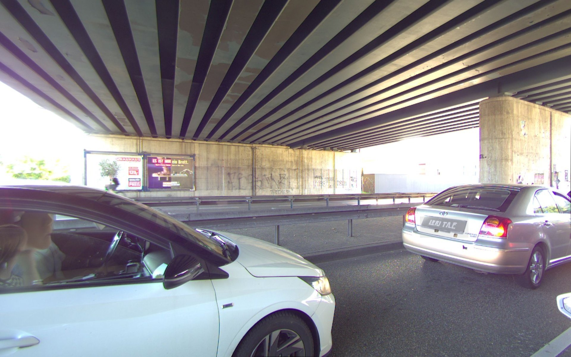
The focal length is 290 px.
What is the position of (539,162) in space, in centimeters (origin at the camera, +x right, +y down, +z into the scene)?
(1176, -80, 1370)

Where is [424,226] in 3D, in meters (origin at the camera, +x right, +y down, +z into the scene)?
(2.17, 0.70, 4.64)

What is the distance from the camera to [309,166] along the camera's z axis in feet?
101

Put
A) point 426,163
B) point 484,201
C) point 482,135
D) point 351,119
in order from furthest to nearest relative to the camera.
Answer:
point 426,163, point 351,119, point 482,135, point 484,201

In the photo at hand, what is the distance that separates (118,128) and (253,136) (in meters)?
10.3

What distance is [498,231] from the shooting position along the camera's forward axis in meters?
3.90

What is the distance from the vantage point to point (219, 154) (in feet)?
85.2

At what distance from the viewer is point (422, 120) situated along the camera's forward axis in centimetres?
1895

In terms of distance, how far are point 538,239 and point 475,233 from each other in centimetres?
112

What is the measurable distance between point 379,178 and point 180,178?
24183 millimetres

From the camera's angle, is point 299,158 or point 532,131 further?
point 299,158

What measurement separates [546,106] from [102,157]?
2711cm

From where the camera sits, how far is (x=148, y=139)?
75.6 ft

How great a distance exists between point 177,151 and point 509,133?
21.8 meters

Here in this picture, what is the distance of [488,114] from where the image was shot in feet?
40.3

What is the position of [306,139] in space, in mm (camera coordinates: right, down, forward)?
(1981, -4056, 30425)

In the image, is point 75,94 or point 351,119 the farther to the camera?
point 351,119

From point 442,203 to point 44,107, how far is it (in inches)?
743

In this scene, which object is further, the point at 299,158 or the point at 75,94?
the point at 299,158

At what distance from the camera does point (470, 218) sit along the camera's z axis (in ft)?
13.5

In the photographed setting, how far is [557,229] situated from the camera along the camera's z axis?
473 centimetres

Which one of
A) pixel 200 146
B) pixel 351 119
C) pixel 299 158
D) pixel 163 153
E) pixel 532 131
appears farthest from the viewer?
pixel 299 158

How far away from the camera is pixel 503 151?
477 inches
